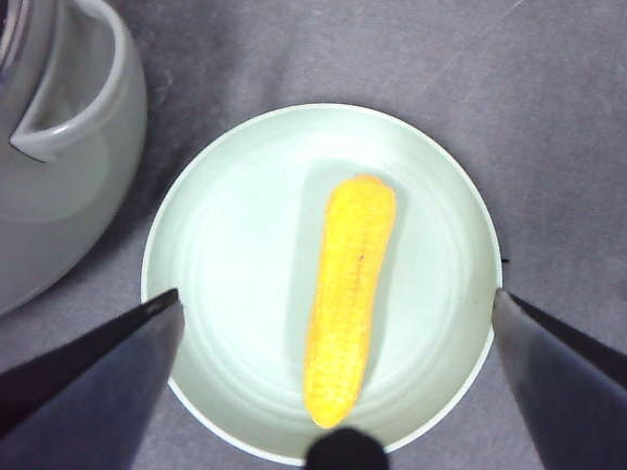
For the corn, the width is 3.2cm.
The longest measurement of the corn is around 13.6cm.
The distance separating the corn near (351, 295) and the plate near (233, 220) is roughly 9.4cm.
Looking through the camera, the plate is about 30.4cm away.
